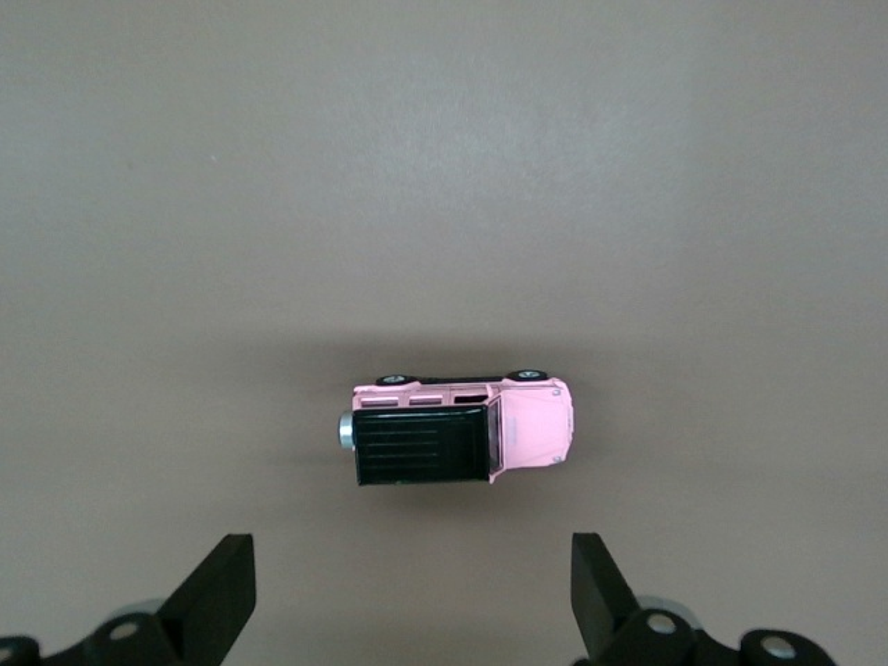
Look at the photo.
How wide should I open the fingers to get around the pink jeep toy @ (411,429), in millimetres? About 58 mm, judging by the image.
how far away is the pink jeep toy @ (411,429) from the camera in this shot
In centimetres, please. Roughly 28.4 cm from the viewpoint.
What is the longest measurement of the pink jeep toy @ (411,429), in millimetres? Maybe 130 mm.
